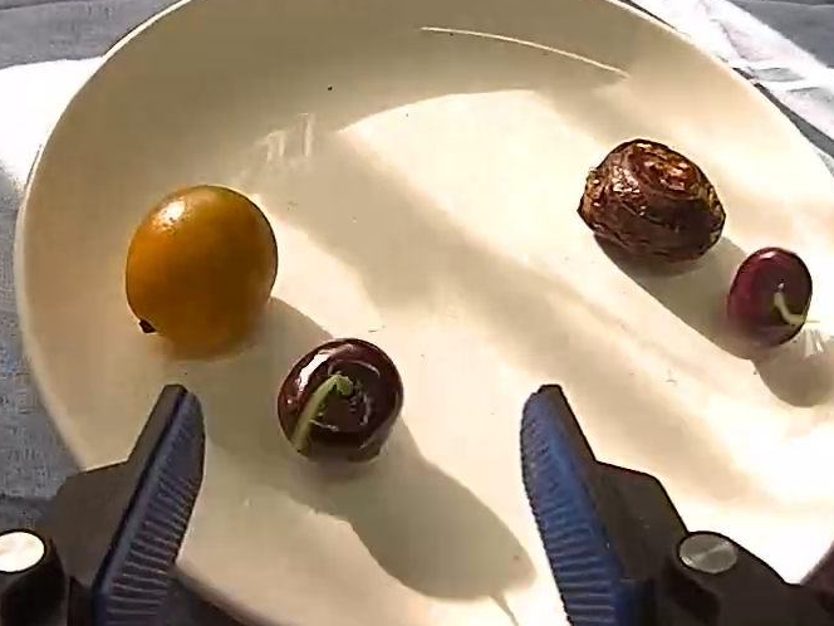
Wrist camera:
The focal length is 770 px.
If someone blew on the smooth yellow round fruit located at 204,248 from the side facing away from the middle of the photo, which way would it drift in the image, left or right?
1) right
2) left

1

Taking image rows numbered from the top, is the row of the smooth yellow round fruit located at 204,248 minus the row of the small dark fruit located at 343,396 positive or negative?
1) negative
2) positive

1

